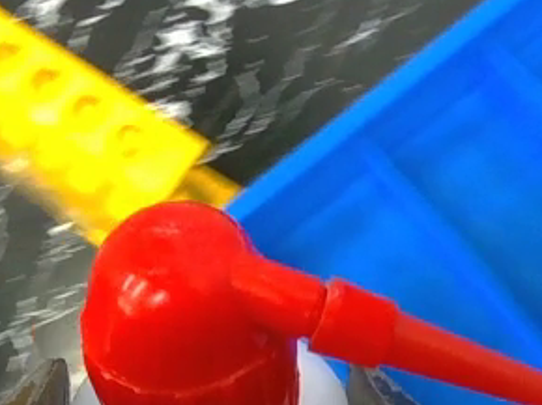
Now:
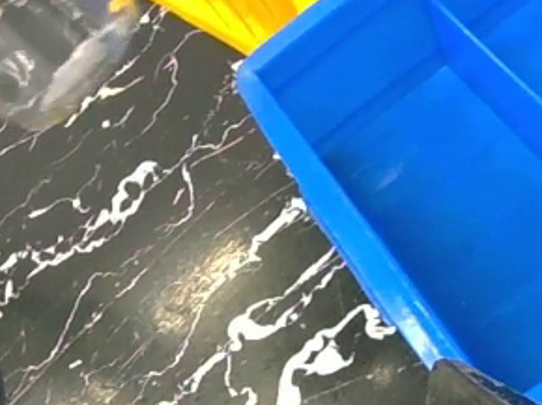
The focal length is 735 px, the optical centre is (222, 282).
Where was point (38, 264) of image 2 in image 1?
out of view
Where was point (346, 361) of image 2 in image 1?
out of view
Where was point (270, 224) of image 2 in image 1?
hidden
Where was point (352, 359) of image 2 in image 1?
out of view
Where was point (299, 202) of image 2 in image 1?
hidden
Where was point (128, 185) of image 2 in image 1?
out of view
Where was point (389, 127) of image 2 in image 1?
hidden
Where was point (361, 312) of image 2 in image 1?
out of view
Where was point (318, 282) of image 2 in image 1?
out of view
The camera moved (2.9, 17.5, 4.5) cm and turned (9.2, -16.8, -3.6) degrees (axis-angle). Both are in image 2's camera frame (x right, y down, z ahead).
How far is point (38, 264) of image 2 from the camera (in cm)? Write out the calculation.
Same point in image 1: out of view, so can't triangulate
Depth by eye ≈ 46.7 cm
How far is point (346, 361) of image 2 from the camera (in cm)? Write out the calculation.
Same point in image 1: out of view, so can't triangulate
Depth by eye ≈ 34.5 cm
